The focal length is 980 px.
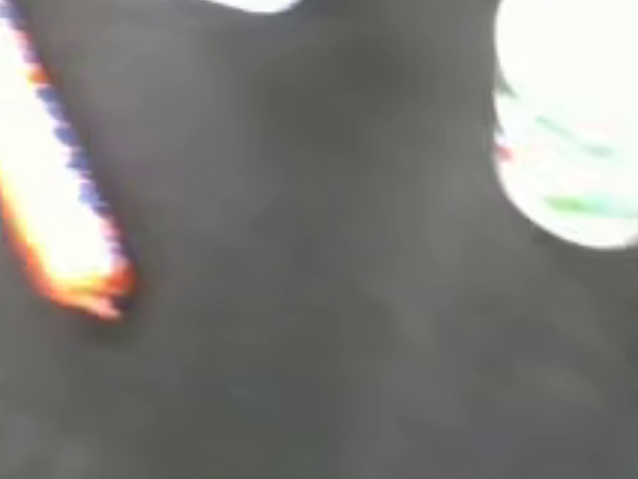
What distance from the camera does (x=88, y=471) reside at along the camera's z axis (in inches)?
12.83

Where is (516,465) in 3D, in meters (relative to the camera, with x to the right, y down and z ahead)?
(0.058, 0.067, 0.298)

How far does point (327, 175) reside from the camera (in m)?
0.340

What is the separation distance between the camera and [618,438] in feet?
0.964

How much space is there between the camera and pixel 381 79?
0.348 meters

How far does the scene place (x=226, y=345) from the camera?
1.079 feet

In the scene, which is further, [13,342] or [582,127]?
[13,342]

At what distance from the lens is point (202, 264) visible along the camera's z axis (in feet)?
1.116

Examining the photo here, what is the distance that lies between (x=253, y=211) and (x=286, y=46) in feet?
0.214

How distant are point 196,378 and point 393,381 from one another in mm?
66

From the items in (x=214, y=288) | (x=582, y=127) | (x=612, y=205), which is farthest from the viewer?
(x=214, y=288)

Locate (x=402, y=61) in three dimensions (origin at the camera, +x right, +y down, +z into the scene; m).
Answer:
(0.029, -0.064, 0.348)

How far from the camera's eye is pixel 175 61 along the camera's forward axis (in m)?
0.369

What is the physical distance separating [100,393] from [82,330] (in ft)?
0.079

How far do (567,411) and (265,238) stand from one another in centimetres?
11.3

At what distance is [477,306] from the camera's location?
31.5 cm

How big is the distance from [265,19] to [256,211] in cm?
7.7

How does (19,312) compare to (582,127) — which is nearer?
(582,127)

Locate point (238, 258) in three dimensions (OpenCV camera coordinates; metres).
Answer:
(-0.029, 0.007, 0.338)

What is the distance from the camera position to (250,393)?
0.322 m

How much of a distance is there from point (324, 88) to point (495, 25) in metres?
0.063

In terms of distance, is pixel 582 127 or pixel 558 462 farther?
pixel 558 462

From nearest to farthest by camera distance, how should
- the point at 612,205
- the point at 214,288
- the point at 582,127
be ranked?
the point at 582,127 → the point at 612,205 → the point at 214,288
